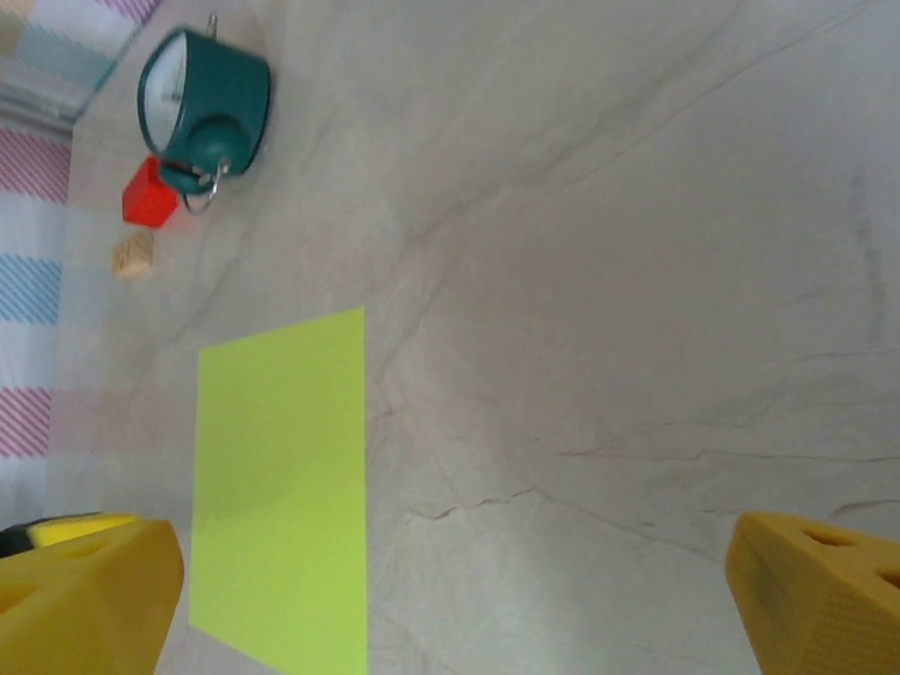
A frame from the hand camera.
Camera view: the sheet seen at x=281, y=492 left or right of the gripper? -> Left, as far as I can tell.
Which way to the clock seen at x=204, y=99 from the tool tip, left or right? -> Left, I think.
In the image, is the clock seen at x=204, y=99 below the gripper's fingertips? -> No.
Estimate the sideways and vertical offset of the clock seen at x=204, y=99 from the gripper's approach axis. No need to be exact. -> You'd move 148 mm left and 57 mm up.
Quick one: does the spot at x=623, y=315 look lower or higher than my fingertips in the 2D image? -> The spot at x=623, y=315 is higher in the 2D image.
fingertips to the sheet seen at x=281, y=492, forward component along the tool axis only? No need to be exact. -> 173 mm forward.
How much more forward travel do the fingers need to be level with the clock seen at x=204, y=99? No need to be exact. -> 293 mm.
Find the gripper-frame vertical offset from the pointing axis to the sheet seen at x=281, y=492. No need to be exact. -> Move the gripper 143 mm down.
